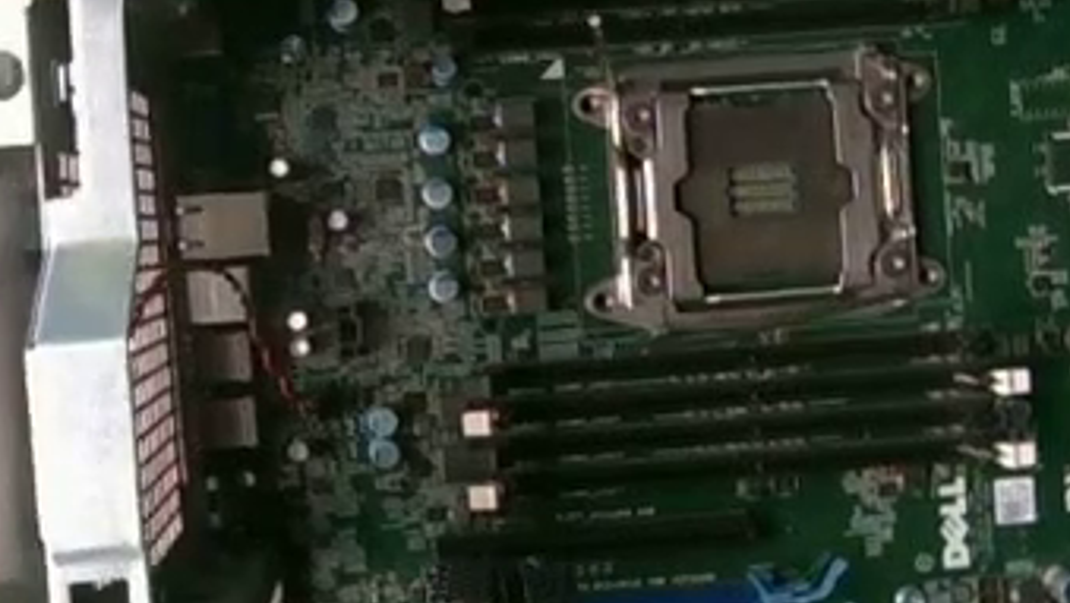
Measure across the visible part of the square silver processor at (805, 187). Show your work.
Real size ≈ 8.4 cm
Endpoints: (618, 202), (911, 179)
Apparent size = √((911 − 618)² + (202 − 179)²) = 294 px
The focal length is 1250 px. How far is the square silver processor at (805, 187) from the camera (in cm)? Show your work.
Distance = focal length × real size ÷ apparent size = 1250 × 8.4 ÷ 294 = 35.7 cm
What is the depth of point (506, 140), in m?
0.349
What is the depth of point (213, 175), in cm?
34.7
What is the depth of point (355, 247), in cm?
35.5
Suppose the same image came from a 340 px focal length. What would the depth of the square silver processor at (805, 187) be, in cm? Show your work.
Distance = focal length × real size ÷ apparent size = 340 × 8.4 ÷ 294 = 9.7 cm
